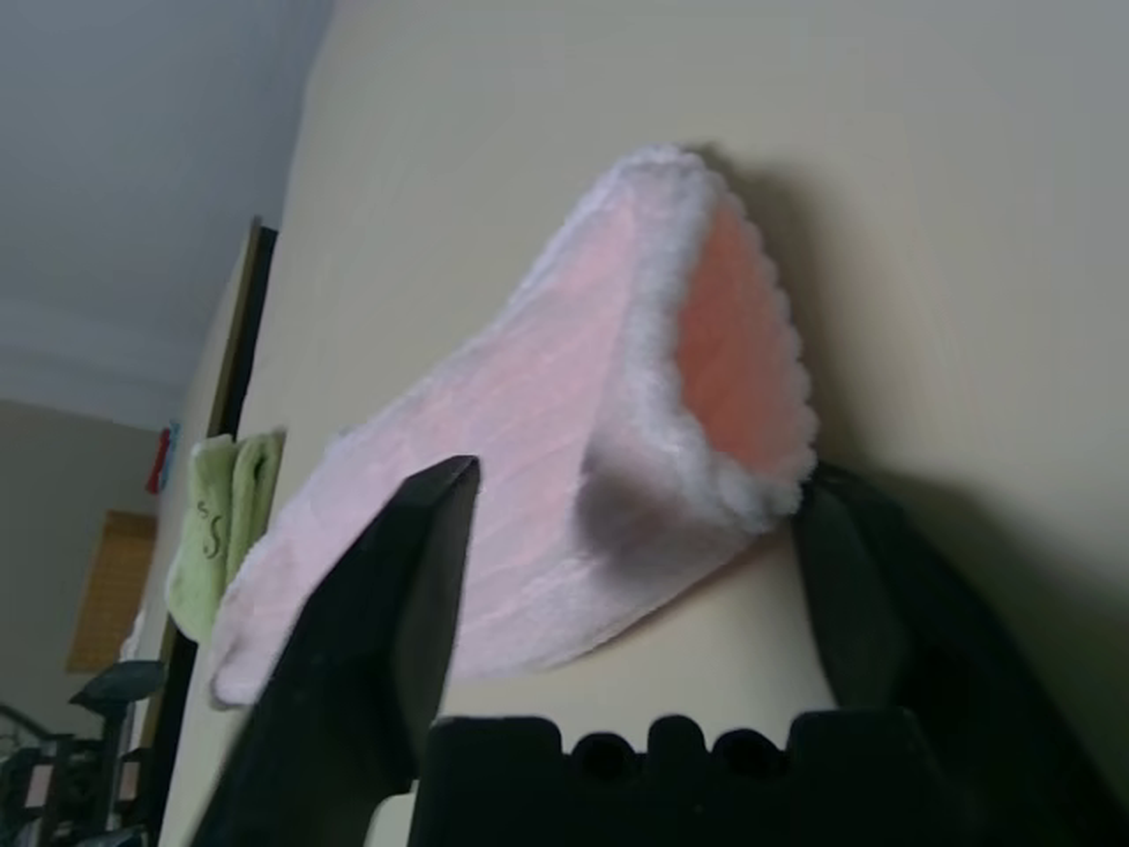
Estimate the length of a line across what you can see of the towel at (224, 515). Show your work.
Real size ~ 16.0 cm
Opposite edges: (201, 642), (237, 446)
Apparent size = sqrt((237 - 201)**2 + (642 - 446)**2) = 199 px
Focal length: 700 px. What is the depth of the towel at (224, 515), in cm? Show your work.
Distance = focal length * real size / apparent size = 700 * 16.0 / 199 = 56.3 cm
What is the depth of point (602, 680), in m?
0.156
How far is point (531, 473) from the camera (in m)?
0.174
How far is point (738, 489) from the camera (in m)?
0.108
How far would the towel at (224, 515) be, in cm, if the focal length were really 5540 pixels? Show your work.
Distance = focal length * real size / apparent size = 5540 * 16.0 / 199 = 445.4 cm
